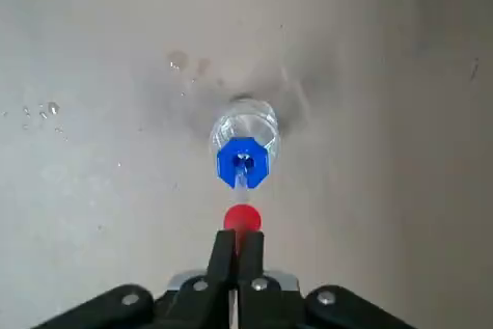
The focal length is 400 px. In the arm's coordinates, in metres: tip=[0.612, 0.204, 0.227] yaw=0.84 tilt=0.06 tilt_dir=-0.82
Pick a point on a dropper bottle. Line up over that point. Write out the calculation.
Dropper bottle: at (241, 145)
Going straight down, the gripper lands at: (252, 160)
Error right in the image ≈ -0.007 m
Error up in the image ≈ 0.011 m
Image right, in the arm's axes = (cos(yaw), sin(yaw)) = (cos(0.84), sin(0.84)) = (0.667, 0.745)
Image up, in the arm's axes = (-sin(yaw), cos(yaw)) = (-0.745, 0.667)
Move = error right × image right + error up × image up = -0.007 × (0.667, 0.745) + 0.011 × (-0.745, 0.667) = (-0.013, 0.002) m
New position = tip + move = (0.612, 0.204) + (-0.013, 0.002) = (0.599, 0.206) m
Distance to move = √((-0.013)² + 0.002²) = 0.013 m
Lined up before moving (within 0.02 m)? 0.013 < 0.02, so yes
